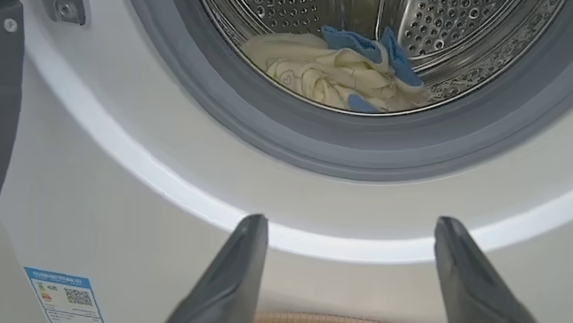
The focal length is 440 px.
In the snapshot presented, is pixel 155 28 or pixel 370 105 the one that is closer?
pixel 155 28

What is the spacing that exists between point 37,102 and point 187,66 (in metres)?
0.108

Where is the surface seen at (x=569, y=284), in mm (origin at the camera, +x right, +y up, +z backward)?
(247, -108, -345)

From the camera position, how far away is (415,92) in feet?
1.699

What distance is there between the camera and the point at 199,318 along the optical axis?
7.8 centimetres

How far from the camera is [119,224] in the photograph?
387 millimetres

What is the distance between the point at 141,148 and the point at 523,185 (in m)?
0.298

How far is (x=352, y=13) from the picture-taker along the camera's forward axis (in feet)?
2.015

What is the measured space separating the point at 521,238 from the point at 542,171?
0.058 meters

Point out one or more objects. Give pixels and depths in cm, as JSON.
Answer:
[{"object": "blue energy label", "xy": [66, 299], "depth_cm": 47.5}]

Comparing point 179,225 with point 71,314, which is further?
point 71,314

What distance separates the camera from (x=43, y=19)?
0.298m

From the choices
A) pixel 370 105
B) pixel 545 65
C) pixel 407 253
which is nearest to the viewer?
pixel 545 65

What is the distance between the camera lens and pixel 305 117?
0.352 metres

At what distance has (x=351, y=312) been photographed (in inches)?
16.39

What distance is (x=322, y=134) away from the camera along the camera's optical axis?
339mm

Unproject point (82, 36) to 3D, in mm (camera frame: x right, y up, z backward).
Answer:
(-133, 82, -303)

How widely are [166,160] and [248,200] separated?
7.2 cm
